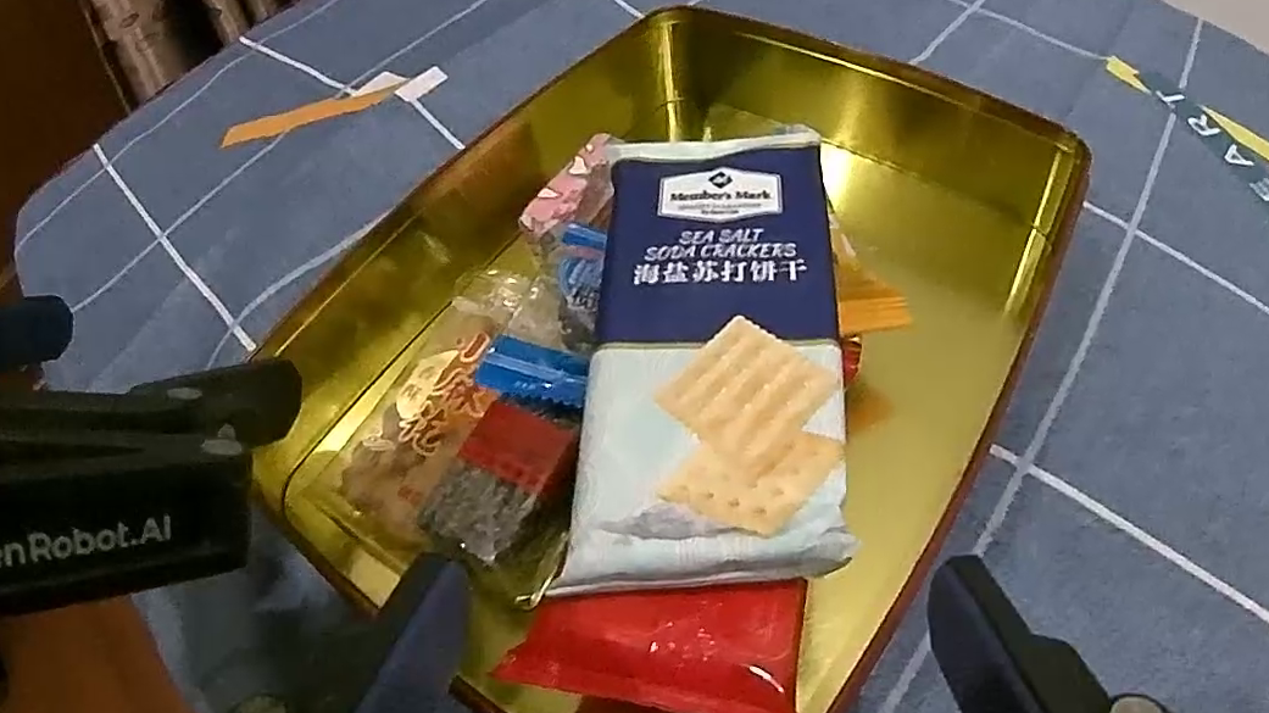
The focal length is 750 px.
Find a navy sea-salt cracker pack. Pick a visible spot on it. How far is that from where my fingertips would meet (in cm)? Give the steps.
Where the fingertips would meet: at (703, 564), depth: about 12.9 cm
Navy sea-salt cracker pack: at (712, 430), depth: about 14.8 cm
Ahead = object depth - fingertip depth = 14.8 - 12.9 = 1.9 cm
Right of the fingertips: about 0.2 cm
Down from the fingertips: about -2.2 cm
Straight-line distance = sqrt(ahead^2 + right^2 + down^2) = sqrt(1.9^2 + 0.2^2 + (-2.2)^2) = 2.9 cm
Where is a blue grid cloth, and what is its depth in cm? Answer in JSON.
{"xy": [1180, 485], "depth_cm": 19.6}
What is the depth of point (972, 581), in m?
0.100
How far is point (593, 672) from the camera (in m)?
0.137
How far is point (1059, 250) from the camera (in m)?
0.192
